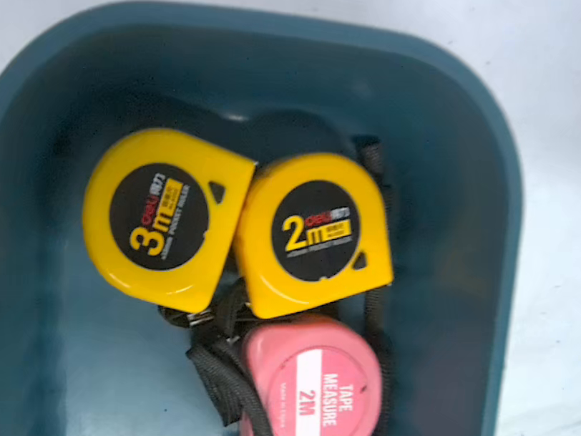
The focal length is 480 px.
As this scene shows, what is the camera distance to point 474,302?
0.179 metres

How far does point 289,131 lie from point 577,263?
154 millimetres

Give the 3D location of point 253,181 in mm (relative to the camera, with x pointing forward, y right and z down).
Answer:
(174, -14, -12)

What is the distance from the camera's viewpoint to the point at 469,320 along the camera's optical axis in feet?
0.590

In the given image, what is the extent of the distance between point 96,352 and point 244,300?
6.3 cm

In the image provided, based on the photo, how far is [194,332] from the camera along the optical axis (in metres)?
0.183

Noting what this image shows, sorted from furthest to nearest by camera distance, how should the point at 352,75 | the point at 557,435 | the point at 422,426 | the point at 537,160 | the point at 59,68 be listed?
the point at 557,435
the point at 537,160
the point at 422,426
the point at 352,75
the point at 59,68

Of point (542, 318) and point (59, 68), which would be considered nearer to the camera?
point (59, 68)

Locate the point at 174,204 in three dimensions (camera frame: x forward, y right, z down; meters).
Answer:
(0.158, -0.039, -0.004)

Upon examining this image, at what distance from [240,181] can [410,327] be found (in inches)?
3.66

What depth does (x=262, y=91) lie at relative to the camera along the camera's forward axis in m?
0.179

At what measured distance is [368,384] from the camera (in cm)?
19.1

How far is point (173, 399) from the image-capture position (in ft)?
0.623

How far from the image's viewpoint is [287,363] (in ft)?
0.590

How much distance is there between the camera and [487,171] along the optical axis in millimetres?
169

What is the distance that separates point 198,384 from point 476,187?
0.124 meters

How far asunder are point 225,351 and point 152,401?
1.71 inches

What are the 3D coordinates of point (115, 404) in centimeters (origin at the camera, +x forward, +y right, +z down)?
(18.2, -7.1, 7.2)

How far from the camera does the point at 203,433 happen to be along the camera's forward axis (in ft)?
0.643

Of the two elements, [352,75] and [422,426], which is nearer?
[352,75]

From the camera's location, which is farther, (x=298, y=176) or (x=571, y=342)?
(x=571, y=342)

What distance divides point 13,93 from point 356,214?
0.118m

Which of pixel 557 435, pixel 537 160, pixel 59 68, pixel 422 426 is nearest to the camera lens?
pixel 59 68
